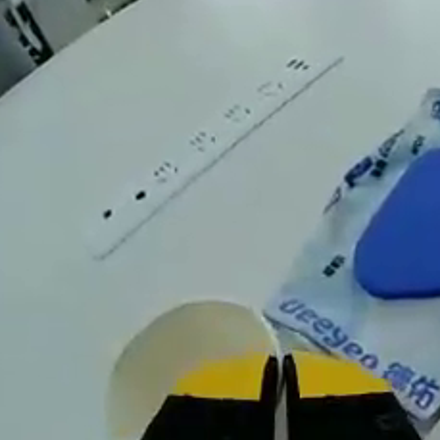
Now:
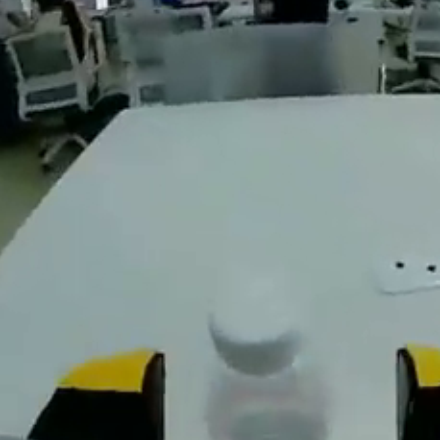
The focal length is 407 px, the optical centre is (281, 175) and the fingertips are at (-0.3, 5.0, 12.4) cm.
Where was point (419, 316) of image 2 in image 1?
[145, 259]
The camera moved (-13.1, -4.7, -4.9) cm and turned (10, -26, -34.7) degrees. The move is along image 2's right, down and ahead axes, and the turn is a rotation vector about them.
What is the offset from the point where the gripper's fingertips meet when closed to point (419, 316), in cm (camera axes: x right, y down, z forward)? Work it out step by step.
Same point in image 1: (145, 259)
Lens distortion: too large to triangulate
Depth by eye ≈ 33.6 cm
Right of the camera ≈ 12.5 cm
Down from the camera ≈ 12.7 cm
Offset = (right, down, depth) - fingertips = (12.5, 12.7, 33.6) - (-0.3, 5.0, 12.4) = (12.8, 7.7, 21.2) cm
Is that point where the fingertips would close? no
